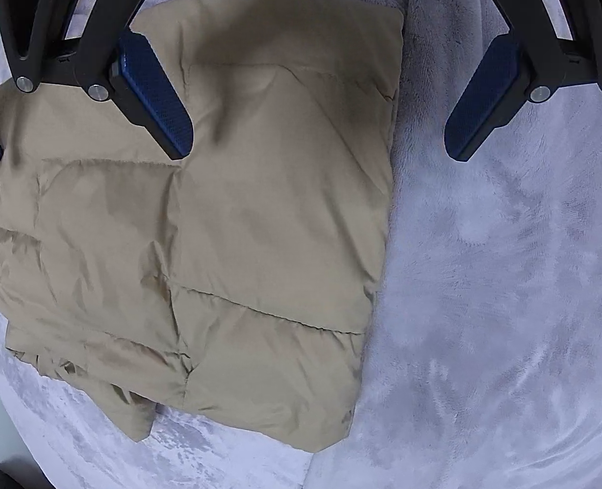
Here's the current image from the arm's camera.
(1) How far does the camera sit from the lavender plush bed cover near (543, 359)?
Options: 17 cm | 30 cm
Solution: 17 cm
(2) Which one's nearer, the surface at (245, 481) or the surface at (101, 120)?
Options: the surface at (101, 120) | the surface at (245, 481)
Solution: the surface at (101, 120)
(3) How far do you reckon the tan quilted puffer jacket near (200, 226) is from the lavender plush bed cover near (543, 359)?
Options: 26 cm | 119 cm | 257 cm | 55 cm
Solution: 26 cm
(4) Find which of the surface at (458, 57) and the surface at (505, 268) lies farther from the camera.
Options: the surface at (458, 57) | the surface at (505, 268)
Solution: the surface at (505, 268)
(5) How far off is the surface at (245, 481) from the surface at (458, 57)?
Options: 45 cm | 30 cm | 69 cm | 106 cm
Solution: 45 cm
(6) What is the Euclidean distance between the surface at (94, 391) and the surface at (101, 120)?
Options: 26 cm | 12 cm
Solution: 26 cm
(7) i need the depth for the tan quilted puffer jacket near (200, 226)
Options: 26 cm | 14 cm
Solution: 14 cm
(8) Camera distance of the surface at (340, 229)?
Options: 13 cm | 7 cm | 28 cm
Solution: 13 cm
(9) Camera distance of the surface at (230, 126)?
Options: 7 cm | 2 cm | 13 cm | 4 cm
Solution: 13 cm
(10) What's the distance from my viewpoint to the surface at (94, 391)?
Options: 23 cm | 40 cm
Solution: 23 cm
